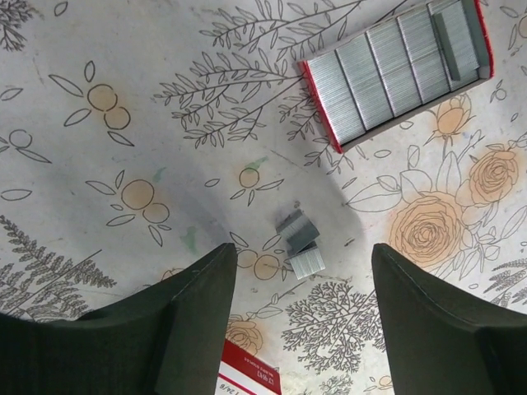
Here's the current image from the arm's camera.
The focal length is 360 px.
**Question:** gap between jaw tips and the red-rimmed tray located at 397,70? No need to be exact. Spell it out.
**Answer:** seventy-nine millimetres

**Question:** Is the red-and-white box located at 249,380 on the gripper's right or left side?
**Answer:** left

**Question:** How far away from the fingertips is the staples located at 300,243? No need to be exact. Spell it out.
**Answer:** six millimetres

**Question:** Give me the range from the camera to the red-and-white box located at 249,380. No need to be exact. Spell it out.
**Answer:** one hundred fifty-nine millimetres

